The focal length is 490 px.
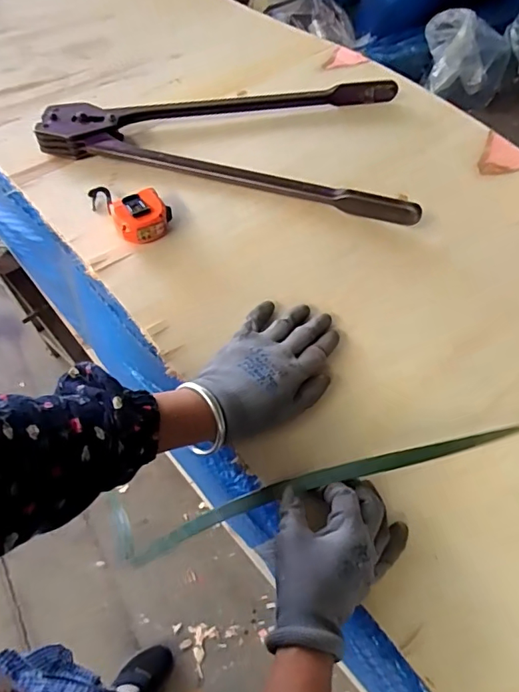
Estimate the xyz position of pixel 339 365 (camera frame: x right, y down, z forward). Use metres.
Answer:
(0.086, 0.021, 0.527)

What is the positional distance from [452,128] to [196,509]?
1205 mm

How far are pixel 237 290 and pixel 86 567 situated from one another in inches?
45.93

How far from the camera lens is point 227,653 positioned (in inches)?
49.82

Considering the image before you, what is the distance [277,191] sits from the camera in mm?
637

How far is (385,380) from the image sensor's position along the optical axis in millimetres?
527

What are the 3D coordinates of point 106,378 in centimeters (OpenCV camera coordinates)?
(-12.3, 2.6, 39.3)

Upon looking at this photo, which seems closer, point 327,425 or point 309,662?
point 309,662

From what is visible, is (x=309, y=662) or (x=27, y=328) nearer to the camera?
(x=309, y=662)

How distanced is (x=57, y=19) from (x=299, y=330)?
87.9 cm

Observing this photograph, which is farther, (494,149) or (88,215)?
(494,149)

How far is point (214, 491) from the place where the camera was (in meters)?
0.55

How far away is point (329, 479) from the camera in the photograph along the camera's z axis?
44.4 centimetres

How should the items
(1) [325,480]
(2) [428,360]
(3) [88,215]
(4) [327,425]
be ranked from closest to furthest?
(1) [325,480] < (4) [327,425] < (2) [428,360] < (3) [88,215]

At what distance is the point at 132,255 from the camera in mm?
565

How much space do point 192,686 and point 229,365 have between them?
113.1 centimetres

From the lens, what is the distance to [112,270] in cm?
55.5

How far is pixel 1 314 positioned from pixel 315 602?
1894mm

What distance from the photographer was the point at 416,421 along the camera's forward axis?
19.77 inches

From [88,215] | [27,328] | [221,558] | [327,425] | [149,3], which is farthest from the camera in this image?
[27,328]

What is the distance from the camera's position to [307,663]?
0.33m

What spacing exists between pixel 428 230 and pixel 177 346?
0.37 meters

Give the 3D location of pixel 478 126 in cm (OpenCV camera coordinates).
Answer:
(33.8, -33.9, 75.7)
